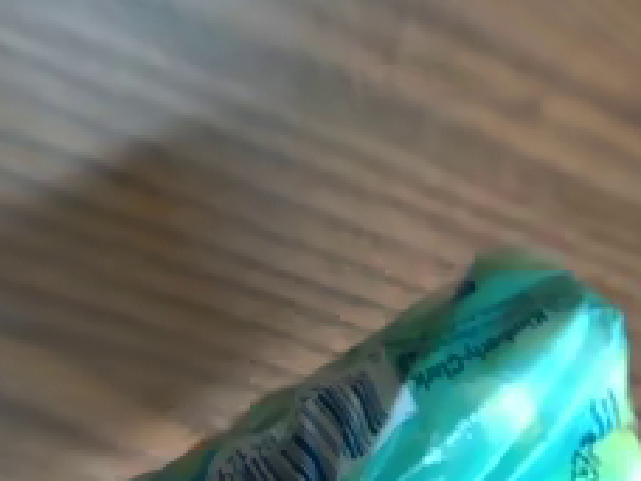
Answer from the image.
Could you work out the distance between the barcode at (310, 437) and the point at (577, 448)?
=> 0.03 m.
Does the point at (552, 125) or the barcode at (310, 437) sit farther from the camera?
=> The point at (552, 125).
depth of the point at (380, 57)
=> 0.20 m.
Which is closest to the camera between the point at (37, 313) and the point at (577, 448)?
=> The point at (577, 448).
Estimate depth: the point at (74, 248).
=> 0.18 m.
